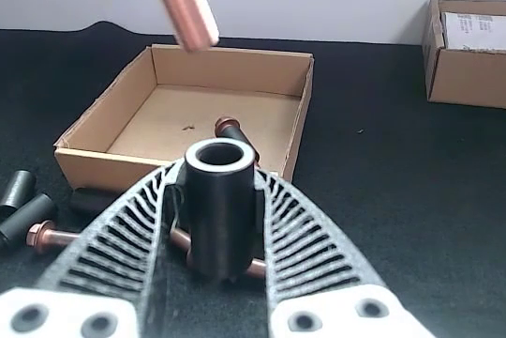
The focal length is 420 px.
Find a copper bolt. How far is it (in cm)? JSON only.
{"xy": [43, 237], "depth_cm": 25.9}
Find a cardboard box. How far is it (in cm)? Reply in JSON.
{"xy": [164, 102], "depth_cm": 39.1}
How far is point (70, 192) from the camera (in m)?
0.304
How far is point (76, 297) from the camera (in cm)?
7.6
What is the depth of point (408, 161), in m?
0.307
